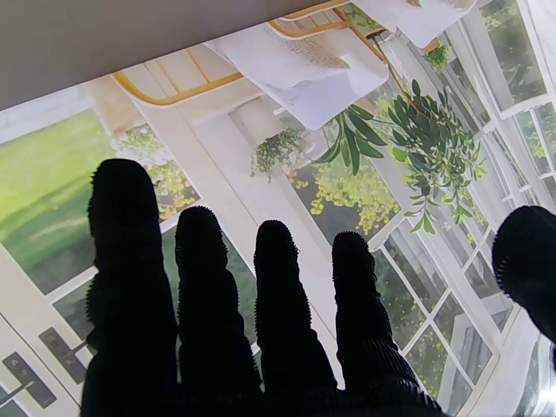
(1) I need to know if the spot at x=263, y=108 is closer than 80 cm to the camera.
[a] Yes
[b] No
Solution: [a]
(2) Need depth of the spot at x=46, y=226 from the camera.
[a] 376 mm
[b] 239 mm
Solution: [a]
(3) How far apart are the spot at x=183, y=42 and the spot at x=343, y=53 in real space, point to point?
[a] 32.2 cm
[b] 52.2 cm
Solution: [a]
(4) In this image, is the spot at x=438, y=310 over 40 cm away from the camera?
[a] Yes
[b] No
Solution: [a]
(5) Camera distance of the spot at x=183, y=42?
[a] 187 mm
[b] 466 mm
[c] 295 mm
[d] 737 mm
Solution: [b]
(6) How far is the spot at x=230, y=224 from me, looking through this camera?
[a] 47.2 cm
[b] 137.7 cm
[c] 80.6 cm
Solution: [a]
